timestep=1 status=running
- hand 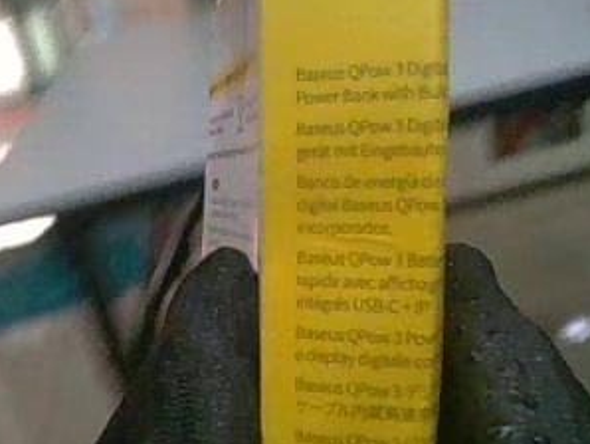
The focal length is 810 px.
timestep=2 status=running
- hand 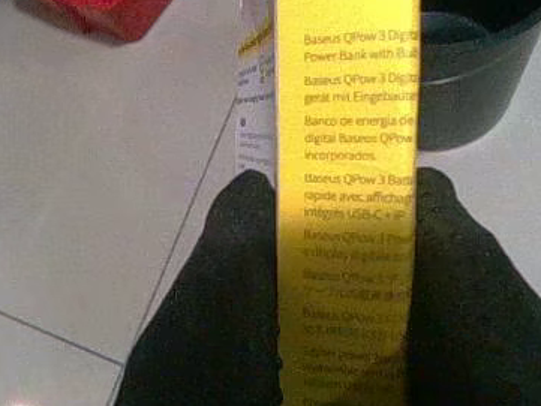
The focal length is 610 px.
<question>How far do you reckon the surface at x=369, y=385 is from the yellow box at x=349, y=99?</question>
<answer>around 35 millimeters</answer>
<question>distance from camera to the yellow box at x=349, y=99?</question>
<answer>around 75 millimeters</answer>
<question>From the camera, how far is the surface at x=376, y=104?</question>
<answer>around 74 millimeters</answer>
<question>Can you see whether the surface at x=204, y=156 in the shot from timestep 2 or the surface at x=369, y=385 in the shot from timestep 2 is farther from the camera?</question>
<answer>the surface at x=204, y=156 in the shot from timestep 2</answer>
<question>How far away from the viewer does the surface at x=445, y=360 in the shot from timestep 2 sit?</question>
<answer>around 65 millimeters</answer>
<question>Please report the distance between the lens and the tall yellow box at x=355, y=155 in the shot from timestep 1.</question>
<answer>around 70 millimeters</answer>
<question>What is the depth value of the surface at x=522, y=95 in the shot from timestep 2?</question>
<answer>around 704 millimeters</answer>
